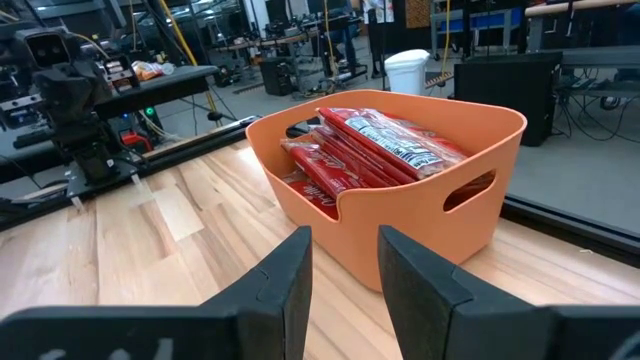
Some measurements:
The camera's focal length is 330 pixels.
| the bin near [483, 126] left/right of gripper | Right |
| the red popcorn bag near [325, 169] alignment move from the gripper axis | Left: 0.3 cm and down: 5.3 cm |
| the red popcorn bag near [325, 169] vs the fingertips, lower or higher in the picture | Higher |
